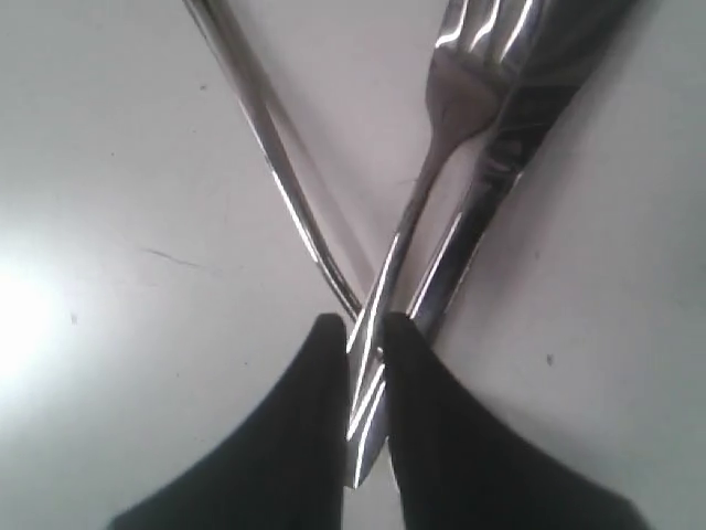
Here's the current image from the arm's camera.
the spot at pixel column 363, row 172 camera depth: 17.6 centimeters
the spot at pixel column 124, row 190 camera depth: 23.6 centimeters
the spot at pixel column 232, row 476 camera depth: 7.1 centimeters
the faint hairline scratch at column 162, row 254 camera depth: 22.8 centimeters
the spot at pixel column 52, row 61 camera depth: 25.0 centimeters
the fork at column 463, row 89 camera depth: 14.9 centimeters
